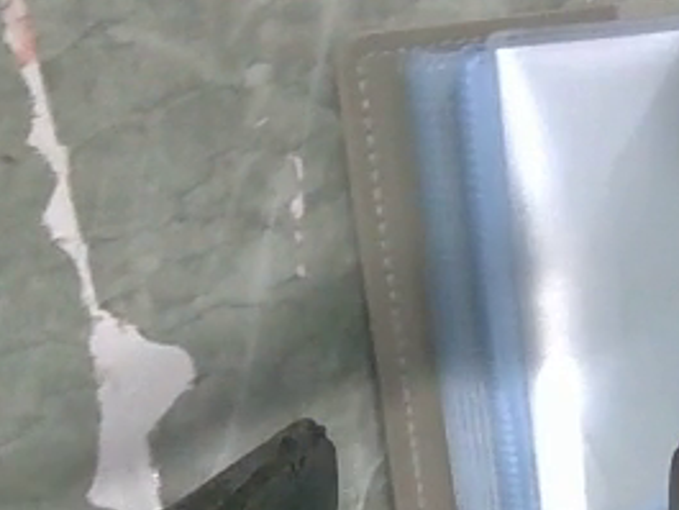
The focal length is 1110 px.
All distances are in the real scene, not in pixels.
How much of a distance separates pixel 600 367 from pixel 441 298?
0.110ft

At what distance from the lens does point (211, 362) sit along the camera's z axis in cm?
18.9

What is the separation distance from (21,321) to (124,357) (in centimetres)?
1.6

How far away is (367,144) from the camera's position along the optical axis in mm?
190

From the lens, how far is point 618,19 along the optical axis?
0.208 metres

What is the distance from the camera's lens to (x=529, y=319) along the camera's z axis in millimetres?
192

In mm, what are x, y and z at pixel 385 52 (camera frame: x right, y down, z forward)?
(8, -33, 188)

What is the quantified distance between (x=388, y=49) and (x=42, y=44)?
5.3 centimetres

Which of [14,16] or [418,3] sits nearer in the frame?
[14,16]

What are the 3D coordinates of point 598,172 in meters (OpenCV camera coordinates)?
(0.046, -0.015, 0.193)

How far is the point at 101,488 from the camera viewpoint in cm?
18.6

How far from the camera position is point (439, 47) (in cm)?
18.8

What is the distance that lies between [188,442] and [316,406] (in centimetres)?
2.3

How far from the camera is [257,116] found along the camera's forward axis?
18.5cm

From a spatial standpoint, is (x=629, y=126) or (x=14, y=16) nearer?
(x=14, y=16)

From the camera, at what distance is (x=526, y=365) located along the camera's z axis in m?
0.193

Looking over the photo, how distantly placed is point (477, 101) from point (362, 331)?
0.150ft

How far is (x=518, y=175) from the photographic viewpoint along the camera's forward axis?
0.187m

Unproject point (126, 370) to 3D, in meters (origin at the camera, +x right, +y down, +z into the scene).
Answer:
(-0.033, 0.019, 0.184)

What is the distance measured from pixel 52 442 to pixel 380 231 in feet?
0.203
